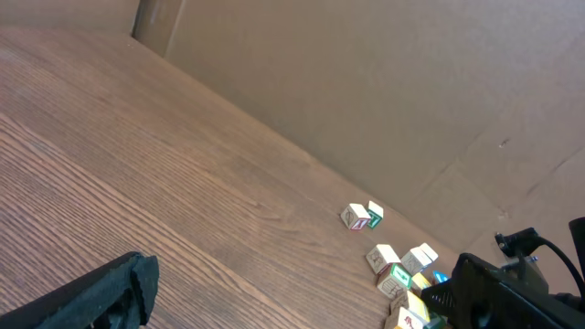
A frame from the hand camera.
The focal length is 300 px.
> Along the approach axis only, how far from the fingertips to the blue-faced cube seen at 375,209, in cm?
Approx. 35.0 cm.
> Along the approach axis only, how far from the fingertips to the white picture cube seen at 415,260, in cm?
Approx. 27.0 cm.
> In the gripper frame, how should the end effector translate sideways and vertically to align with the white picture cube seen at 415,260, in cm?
Right 18.6 cm; down 25.7 cm.
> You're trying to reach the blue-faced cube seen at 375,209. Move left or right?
Right.
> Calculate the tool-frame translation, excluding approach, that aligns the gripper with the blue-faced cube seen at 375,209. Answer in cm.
Right 13.9 cm; down 21.9 cm.
